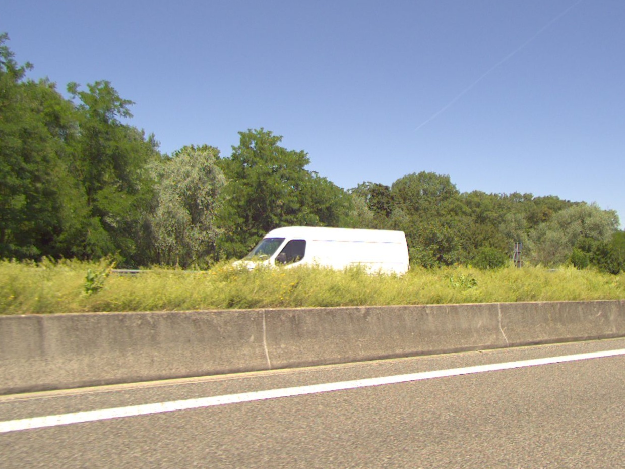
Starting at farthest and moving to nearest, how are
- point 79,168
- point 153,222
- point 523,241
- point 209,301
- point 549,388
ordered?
1. point 523,241
2. point 153,222
3. point 79,168
4. point 209,301
5. point 549,388

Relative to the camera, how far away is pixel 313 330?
758 cm

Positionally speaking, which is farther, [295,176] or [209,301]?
[295,176]

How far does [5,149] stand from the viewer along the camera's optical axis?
82.1 ft

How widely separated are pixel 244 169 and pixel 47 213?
43.6 ft

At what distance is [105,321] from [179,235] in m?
34.1

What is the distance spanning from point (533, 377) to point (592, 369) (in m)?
1.37

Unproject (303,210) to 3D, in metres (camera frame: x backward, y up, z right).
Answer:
(-34.37, 1.57, -0.65)

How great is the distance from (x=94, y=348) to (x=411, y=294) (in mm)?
5362

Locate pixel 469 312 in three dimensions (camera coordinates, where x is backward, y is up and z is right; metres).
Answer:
(-9.46, -1.43, 3.00)

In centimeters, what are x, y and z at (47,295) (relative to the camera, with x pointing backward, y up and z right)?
(-581, -70, -314)

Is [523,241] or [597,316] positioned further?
[523,241]

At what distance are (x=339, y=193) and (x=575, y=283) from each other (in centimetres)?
2482

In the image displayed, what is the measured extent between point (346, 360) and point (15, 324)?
4.42 meters

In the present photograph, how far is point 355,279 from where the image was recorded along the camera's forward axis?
28.2 ft

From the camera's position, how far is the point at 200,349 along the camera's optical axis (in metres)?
6.54

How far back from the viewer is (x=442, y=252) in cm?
1738

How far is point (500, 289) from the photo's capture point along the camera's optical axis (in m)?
10.5

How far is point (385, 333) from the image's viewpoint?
834 centimetres

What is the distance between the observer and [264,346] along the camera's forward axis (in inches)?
277

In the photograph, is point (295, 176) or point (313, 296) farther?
point (295, 176)

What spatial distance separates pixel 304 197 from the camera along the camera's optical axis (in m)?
35.6

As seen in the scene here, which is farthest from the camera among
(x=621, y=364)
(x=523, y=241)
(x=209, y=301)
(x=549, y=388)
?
(x=523, y=241)
